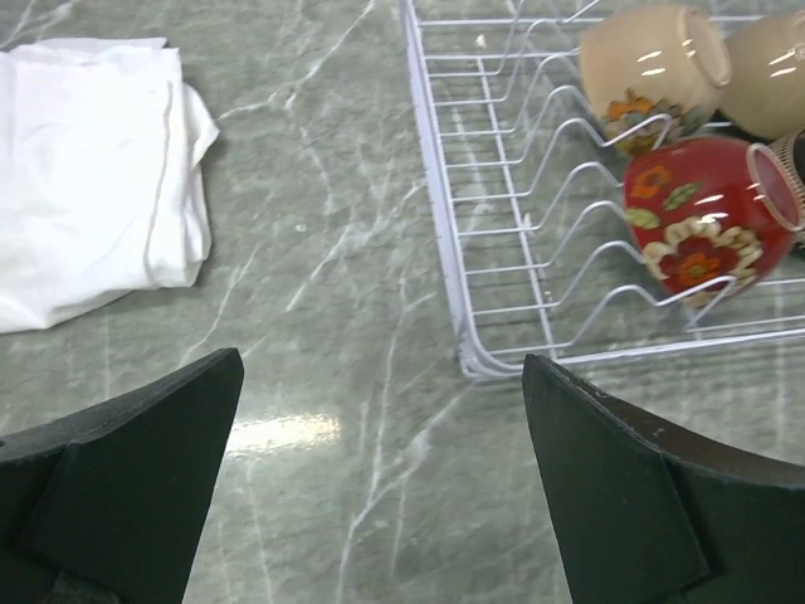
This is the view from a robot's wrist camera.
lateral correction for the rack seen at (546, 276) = right
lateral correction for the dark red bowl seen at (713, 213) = right
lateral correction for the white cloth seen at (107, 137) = left
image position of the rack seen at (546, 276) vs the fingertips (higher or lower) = higher
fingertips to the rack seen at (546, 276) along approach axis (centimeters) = 17.9
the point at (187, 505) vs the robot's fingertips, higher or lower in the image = lower
